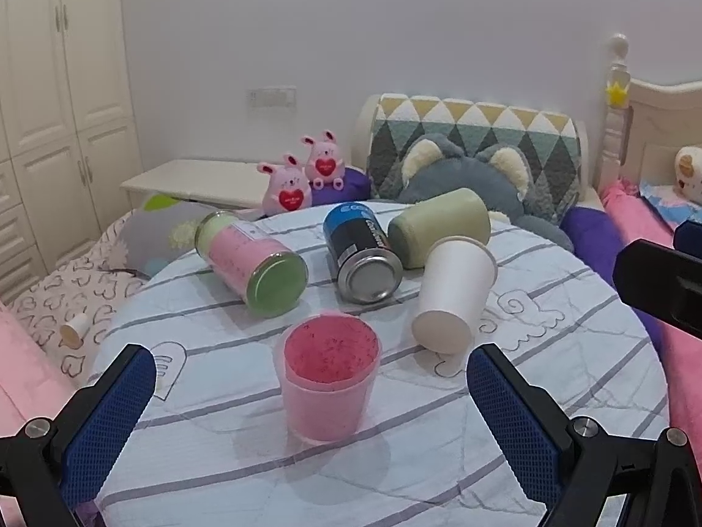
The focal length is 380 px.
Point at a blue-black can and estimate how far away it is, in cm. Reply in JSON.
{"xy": [366, 262], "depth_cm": 35.0}
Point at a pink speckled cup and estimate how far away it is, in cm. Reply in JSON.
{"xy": [328, 359], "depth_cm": 26.4}
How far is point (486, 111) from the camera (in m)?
1.060
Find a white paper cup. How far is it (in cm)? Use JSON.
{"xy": [461, 268], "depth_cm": 30.7}
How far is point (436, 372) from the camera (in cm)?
28.2
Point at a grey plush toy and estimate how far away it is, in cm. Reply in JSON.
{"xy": [437, 165], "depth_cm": 99.3}
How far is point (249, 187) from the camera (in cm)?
142.2
